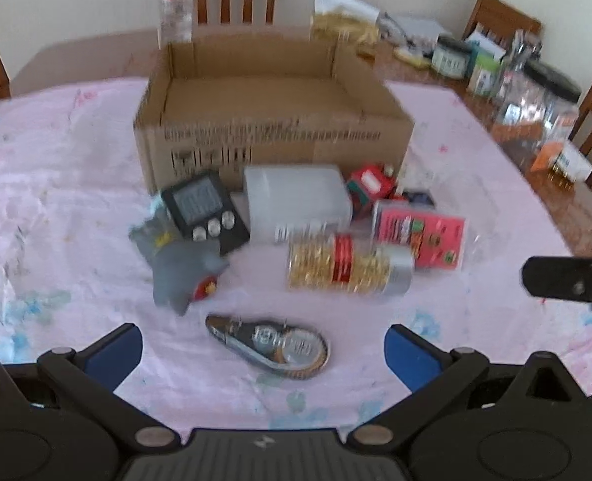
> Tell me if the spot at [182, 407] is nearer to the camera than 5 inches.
No
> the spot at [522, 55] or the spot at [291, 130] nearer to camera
The spot at [291, 130]
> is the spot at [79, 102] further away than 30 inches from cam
No
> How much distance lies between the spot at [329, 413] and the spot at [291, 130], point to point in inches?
8.6 inches
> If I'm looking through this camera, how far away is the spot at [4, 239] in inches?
10.3 inches
